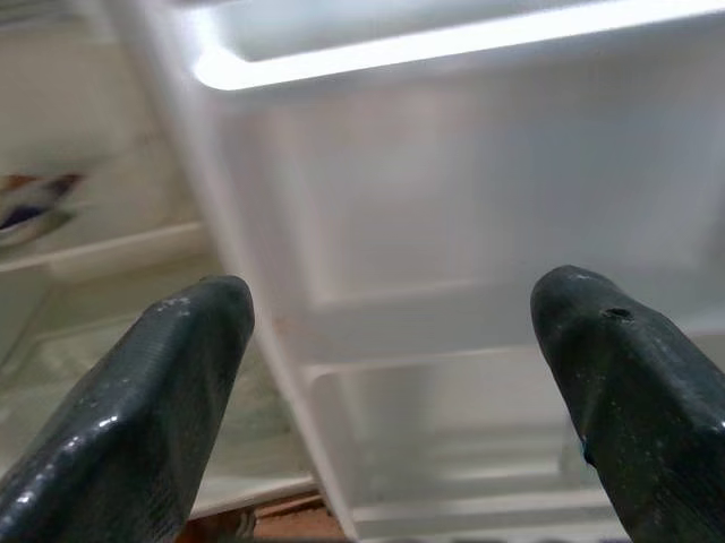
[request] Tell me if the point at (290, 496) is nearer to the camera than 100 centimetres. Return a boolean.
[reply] true
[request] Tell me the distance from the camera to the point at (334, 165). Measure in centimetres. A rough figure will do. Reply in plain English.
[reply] From where the picture was taken, the point at (334, 165) is about 26 centimetres away.
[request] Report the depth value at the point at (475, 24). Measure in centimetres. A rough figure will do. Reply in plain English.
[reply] The point at (475, 24) sits 19 centimetres from the camera.
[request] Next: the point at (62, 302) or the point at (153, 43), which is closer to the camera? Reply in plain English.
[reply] Comparing the point at (62, 302) and the point at (153, 43), the smaller distance from the camera belongs to the point at (153, 43).
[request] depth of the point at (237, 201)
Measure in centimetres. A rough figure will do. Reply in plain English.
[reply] The scene depth at the point at (237, 201) is 24 centimetres.
